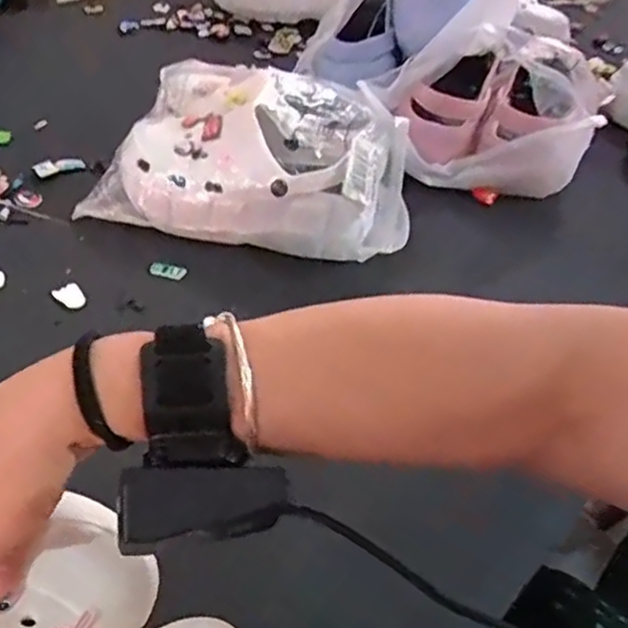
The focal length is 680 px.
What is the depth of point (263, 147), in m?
0.633
